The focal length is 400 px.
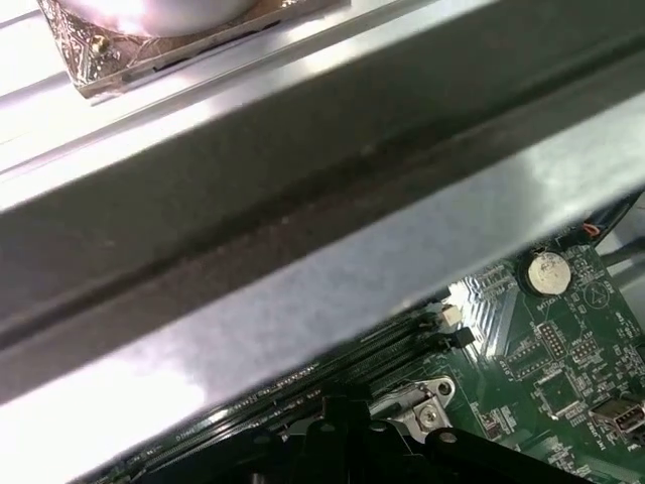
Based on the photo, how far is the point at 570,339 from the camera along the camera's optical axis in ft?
0.598

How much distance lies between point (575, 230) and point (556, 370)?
2.55 inches

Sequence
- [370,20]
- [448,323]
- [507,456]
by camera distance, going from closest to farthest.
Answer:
1. [507,456]
2. [448,323]
3. [370,20]

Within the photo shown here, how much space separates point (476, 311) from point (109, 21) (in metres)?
0.236

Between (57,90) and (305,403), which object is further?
(57,90)

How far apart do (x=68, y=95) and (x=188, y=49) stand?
0.070m

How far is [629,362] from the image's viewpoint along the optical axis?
182 mm

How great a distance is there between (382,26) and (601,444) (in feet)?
0.778

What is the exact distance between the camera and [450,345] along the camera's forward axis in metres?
0.166

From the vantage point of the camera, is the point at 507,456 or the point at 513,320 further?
the point at 513,320

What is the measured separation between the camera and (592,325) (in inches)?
7.24

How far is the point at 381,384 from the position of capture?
0.568ft

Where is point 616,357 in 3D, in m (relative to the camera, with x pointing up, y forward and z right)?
(-0.051, 0.182, 0.136)

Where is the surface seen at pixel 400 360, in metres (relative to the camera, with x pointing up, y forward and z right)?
(-0.050, 0.175, 0.034)

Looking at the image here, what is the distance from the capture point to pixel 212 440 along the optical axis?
0.167m

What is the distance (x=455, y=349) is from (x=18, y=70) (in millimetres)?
268

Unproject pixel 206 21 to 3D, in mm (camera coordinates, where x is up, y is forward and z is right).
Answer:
(119, 210, -62)

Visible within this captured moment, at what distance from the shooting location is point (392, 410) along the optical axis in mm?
169

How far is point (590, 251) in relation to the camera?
19.0cm

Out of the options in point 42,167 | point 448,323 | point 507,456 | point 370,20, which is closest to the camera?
point 507,456

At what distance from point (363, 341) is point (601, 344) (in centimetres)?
11.2

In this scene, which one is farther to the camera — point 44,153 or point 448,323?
point 44,153

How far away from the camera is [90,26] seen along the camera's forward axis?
0.210 meters
